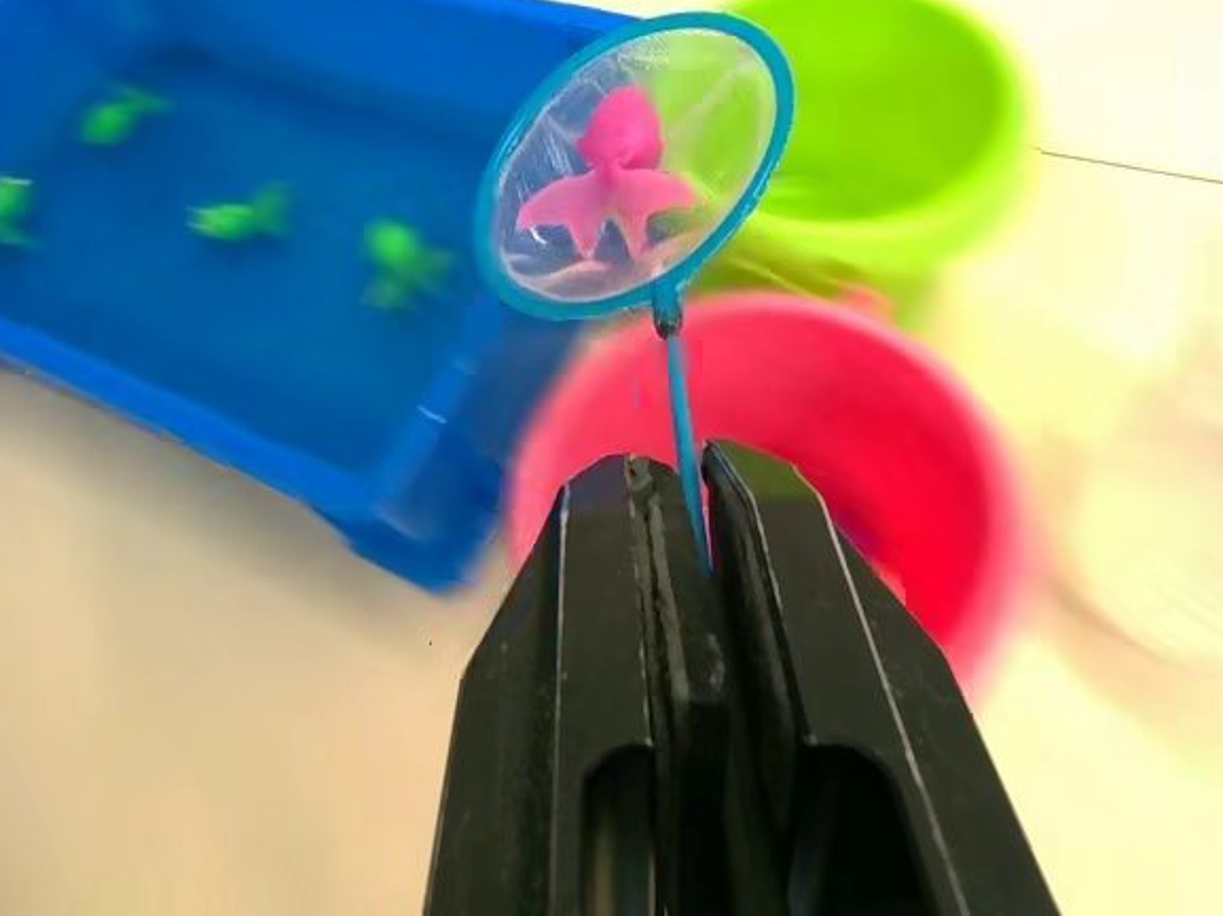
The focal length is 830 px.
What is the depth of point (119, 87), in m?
0.393
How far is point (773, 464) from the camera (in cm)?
8.1
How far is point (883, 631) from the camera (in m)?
0.063
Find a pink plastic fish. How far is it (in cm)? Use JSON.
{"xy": [627, 191], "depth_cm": 17.1}
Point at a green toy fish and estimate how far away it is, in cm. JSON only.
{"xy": [227, 223], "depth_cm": 34.1}
